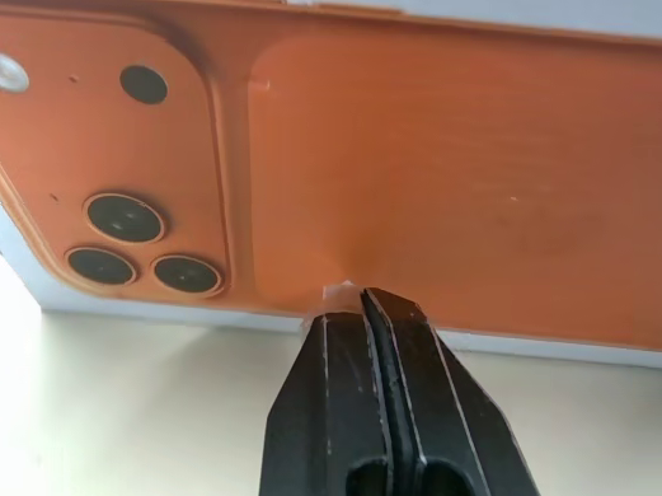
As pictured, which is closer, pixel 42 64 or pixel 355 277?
pixel 42 64

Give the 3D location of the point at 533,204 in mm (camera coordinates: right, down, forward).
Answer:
(32, -7, 80)

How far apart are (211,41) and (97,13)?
14 mm

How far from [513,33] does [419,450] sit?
51mm

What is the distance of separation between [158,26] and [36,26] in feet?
0.053

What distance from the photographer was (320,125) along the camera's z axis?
0.238ft

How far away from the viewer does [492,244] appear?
0.288 ft

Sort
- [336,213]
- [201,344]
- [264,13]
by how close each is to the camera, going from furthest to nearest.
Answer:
[201,344]
[336,213]
[264,13]

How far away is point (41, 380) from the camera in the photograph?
118mm

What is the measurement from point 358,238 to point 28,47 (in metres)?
0.057

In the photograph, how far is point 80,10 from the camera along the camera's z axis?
0.062 metres

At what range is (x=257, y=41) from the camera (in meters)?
0.065

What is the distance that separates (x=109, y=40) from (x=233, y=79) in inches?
0.65

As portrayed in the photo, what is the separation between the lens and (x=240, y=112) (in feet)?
0.239

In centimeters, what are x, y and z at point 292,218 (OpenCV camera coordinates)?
(-0.7, -0.5, 8.8)

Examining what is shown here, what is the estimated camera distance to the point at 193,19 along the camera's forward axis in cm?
6.3

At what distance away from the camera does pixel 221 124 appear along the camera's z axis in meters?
0.075

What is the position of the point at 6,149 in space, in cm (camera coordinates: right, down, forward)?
(-5.3, -1.6, 8.0)

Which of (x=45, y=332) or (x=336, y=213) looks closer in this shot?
(x=336, y=213)

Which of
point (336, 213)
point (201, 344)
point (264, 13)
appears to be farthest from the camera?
point (201, 344)

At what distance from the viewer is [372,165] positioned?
77mm
